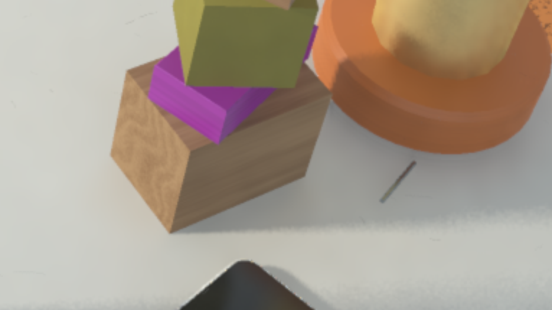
Operator: Measure how far pixel (x=454, y=139) and pixel (x=512, y=51) are from each other. (in mm)
Robot: Approximately 68 mm.
Operator: Find the difference in distance from the camera, pixel (x=512, y=51) versus pixel (x=173, y=90). (in mm)
Robot: Approximately 141 mm.
Operator: How far away from the viewer does pixel (x=495, y=0) sit? (in mm)
Robot: Approximately 871 mm.
Operator: what is distance of pixel (x=277, y=114) to the camera
(in mm)
Robot: Approximately 827 mm.
Operator: For this image, is pixel (x=41, y=183) less than 2000 mm away from the camera? (yes/no)
Robot: Yes.
Operator: how far between pixel (x=41, y=183) and pixel (x=260, y=137)
(in mm)
Robot: Approximately 120 mm.
Operator: the depth at pixel (x=454, y=139)? (in mm)
Robot: Approximately 912 mm.
